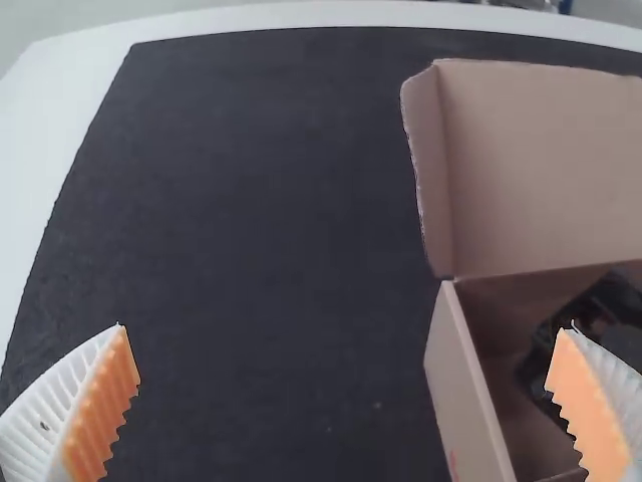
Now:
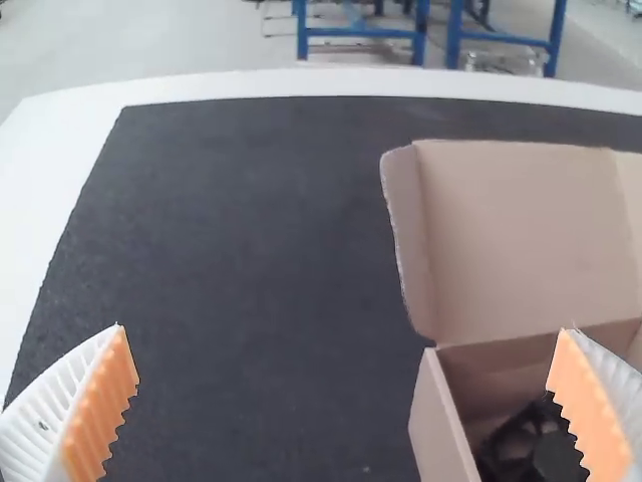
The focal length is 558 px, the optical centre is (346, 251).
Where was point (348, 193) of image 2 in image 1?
[363, 122]
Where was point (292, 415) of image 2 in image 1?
[303, 352]
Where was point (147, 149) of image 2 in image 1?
[157, 84]
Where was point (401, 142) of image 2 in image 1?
[417, 71]
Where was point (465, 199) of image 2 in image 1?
[484, 124]
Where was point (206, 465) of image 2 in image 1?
[212, 407]
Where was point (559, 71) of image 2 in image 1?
[574, 10]
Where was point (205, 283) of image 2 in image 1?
[214, 216]
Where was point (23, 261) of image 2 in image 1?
[28, 204]
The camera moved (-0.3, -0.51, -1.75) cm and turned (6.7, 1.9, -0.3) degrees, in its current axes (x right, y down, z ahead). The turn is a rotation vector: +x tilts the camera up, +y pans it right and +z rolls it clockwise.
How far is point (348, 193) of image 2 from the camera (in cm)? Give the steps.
In image 1: (363, 122)
Lens distortion: small
Without the rotation = (363, 122) rotated by (-6.7, -1.9, 0.3) degrees = (345, 189)
Disparity in y = 189 − 193 = -4 px, too small to triangulate
Estimated depth ≈ 59.5 cm
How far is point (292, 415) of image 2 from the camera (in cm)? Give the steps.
In image 1: (303, 352)
Lens distortion: too large to triangulate
Estimated depth ≈ 37.6 cm
